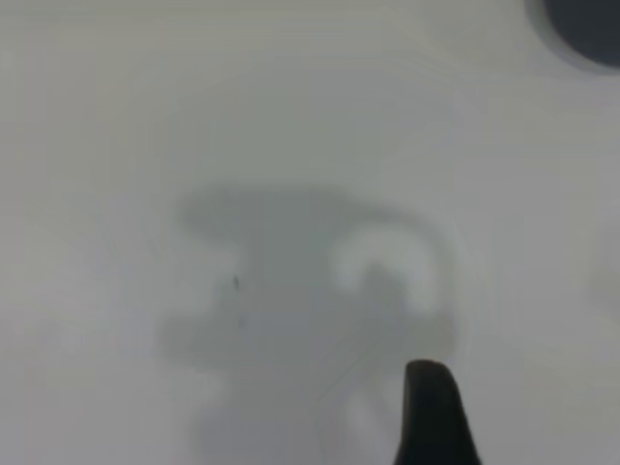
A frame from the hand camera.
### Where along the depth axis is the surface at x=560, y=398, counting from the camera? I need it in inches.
15.4 in

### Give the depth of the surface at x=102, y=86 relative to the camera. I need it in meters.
0.404 m

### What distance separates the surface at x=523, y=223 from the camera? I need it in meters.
0.394 m

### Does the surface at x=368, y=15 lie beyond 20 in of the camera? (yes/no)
no

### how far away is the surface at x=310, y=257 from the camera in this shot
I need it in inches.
15.7 in

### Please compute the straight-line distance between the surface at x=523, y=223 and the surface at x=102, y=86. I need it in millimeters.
257 mm

